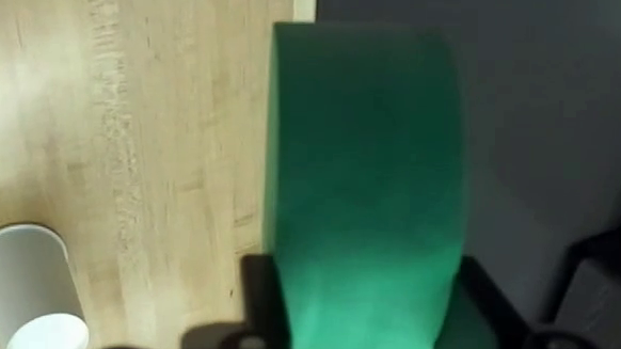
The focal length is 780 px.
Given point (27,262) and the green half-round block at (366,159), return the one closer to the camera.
The green half-round block at (366,159).
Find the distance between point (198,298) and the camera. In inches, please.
29.0 inches.
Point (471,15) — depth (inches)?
88.2 inches.
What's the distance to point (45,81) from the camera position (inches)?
21.1 inches.
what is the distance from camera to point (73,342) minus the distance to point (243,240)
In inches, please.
-7.0 inches.
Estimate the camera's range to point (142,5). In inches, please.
21.5 inches.
